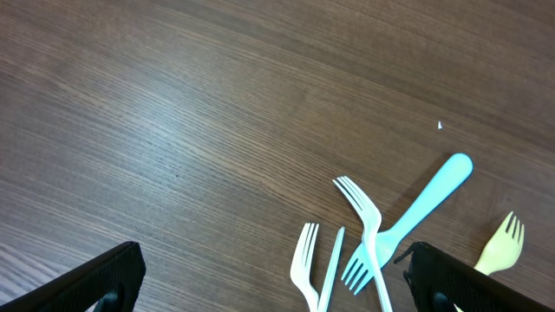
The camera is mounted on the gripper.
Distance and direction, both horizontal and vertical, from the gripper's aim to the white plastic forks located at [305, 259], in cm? Right: 2.3 cm; down: 10.3 cm
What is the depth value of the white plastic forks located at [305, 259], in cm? 22.8 cm
